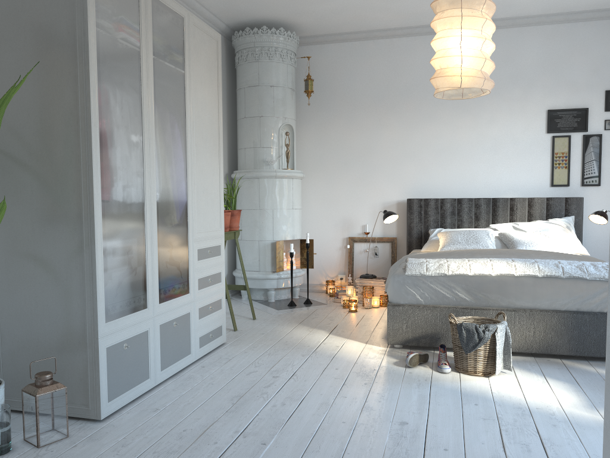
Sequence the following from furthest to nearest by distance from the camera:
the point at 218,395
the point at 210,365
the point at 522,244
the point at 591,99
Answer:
the point at 591,99 → the point at 522,244 → the point at 210,365 → the point at 218,395

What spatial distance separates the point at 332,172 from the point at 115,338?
12.3 ft

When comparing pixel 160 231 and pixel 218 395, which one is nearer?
pixel 218 395

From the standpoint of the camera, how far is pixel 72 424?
7.96 ft

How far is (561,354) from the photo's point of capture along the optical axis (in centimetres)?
335

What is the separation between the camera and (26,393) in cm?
223

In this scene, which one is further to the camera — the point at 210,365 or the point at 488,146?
the point at 488,146

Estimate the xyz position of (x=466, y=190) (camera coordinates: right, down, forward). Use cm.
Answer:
(169, -50, 552)

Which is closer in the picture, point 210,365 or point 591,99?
point 210,365

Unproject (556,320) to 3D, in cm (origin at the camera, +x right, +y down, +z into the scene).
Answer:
(159, 52, 334)

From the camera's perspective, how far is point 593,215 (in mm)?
4758

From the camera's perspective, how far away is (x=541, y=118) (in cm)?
529

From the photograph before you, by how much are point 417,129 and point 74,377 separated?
14.0 ft

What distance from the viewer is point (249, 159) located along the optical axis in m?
5.37

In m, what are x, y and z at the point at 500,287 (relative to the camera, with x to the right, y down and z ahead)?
(1.26, 0.31, 3.40)

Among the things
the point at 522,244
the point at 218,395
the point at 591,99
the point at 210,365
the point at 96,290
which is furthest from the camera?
the point at 591,99

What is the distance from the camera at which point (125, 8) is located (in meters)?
4.02

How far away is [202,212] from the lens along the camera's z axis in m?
3.44

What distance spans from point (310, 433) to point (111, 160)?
80.4 inches

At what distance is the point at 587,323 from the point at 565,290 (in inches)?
9.8

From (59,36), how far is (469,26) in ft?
6.47

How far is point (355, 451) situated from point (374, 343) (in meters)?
1.68

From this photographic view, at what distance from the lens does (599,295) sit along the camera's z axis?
327 cm
